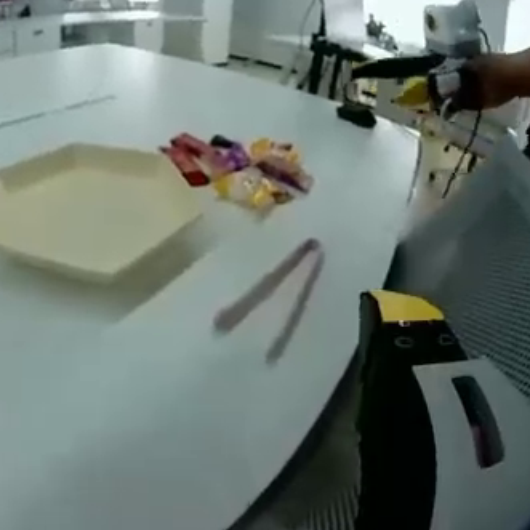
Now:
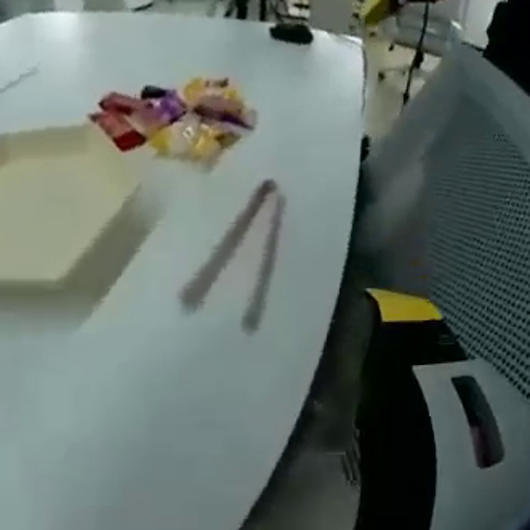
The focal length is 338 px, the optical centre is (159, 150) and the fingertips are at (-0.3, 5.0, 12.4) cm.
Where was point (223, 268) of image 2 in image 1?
[257, 304]
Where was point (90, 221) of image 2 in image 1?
[148, 235]
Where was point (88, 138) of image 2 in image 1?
[158, 166]
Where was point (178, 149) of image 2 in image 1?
[237, 196]
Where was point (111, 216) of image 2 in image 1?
[168, 235]
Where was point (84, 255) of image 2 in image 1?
[138, 260]
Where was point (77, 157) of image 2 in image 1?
[144, 180]
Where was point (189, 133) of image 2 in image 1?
[250, 184]
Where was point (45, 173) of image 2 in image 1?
[111, 187]
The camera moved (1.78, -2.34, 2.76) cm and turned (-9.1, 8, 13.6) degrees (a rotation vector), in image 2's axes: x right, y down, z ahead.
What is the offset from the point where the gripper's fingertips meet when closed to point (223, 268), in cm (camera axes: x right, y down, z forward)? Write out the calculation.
Same point in image 1: (257, 304)
Lens distortion: too large to triangulate
Depth ≈ 24.0 cm
Right of the camera ≈ 4.7 cm
Down from the camera ≈ 8.8 cm
Offset = (right, down, depth) - fingertips = (4.7, 8.8, 24.0) - (-0.3, 5.0, 12.4) = (5.0, 3.8, 11.6) cm
Between the fingers? no
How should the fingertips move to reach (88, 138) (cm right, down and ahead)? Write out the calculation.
Same point in image 1: (158, 166)
Lens distortion: small
Corrected for the turn = (158, 166) rotated by (9.1, -8, -13.6) degrees = (108, 118)
Shift in x = 108 - 88 = 20 px
Pixels from centre = 108 - 159 = -51 px
Depth = (focal length * move right - pixels from centre * move ahead) / shift = (338 * 1.78 - (-51) * 2.76) / 20 = (601.64 - (-140.76)) / 20 = 742.4 / 20 = 37.1 cm
Right of the camera = (x - centre x) * depth / focal length = (88 - 159) * 37.1 / 338 = -7.8 cm
Down from the camera = (y - centre y) * depth / focal length = (138 - 150) * 37.1 / 338 = -1.3 cm
Offset = (right, down, depth) - fingertips = (-7.8, -1.3, 37.1) - (-0.3, 5.0, 12.4) = (-7.5, -6.3, 24.7) cm
Between the fingers? no
